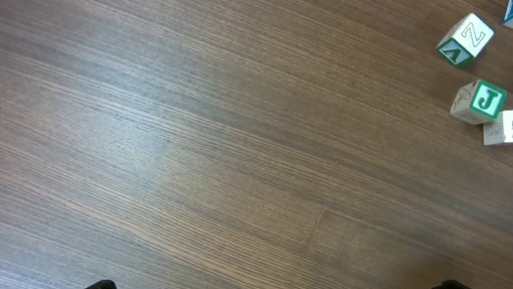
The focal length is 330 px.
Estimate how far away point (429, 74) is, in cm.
33.3
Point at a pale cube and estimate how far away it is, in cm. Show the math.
Pixel: (511, 130)
Opposite edges: (507, 110), (509, 142)
Apparent size = √((509 − 507)² + (142 − 110)²) = 32 px
Physical size ≈ 3.1 cm
Distance = focal length × physical size ÷ apparent size = 330 × 3.1 ÷ 32 = 32.0 cm
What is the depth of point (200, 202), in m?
0.315
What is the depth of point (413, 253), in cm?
33.2
